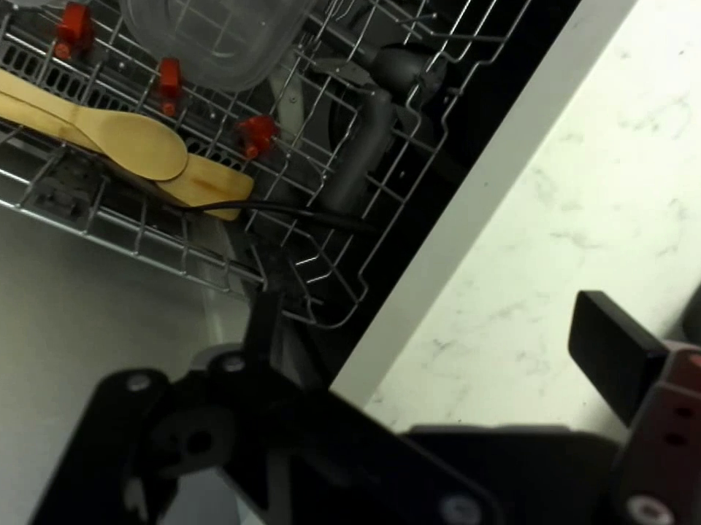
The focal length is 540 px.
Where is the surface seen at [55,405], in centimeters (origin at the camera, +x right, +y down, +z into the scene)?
(-22.4, 10.9, 40.0)

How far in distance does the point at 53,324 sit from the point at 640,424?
19.33 inches

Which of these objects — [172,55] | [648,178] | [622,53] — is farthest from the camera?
[172,55]

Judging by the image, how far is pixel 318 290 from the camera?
0.587 meters

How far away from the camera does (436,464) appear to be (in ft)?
0.253

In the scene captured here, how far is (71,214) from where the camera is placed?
43.4cm

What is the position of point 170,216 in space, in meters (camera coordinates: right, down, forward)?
(-0.191, -0.049, 0.561)

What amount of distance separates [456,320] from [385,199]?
29.3 centimetres

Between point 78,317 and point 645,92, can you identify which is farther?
point 78,317

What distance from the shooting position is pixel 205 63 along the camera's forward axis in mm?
502

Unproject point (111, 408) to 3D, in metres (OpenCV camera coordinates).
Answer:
(-0.044, 0.027, 0.098)

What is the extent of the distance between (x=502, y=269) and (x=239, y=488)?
8.13 inches

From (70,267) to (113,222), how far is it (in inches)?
3.91

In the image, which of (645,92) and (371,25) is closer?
(645,92)

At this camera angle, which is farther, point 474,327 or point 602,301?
point 474,327

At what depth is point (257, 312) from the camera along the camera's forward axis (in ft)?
0.459

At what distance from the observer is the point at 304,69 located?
584 millimetres

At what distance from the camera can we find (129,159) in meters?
0.546

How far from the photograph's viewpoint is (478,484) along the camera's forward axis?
0.077 meters

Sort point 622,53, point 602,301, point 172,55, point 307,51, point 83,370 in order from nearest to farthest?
point 602,301, point 622,53, point 83,370, point 172,55, point 307,51

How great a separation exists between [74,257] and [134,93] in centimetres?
17.7

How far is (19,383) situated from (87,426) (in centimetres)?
36.8

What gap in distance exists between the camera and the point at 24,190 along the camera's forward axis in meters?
0.468
